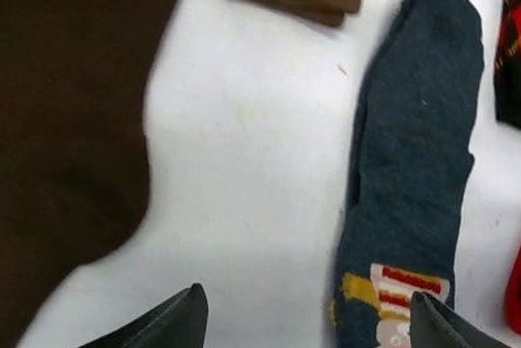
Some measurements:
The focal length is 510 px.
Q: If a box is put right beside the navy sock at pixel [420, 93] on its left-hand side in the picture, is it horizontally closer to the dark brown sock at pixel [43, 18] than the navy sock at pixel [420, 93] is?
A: yes
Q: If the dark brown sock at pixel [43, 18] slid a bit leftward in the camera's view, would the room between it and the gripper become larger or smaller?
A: larger
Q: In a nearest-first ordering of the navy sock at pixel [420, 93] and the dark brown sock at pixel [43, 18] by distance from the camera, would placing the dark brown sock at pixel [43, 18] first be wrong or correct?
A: correct
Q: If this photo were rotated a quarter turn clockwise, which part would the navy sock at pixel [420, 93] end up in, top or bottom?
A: bottom
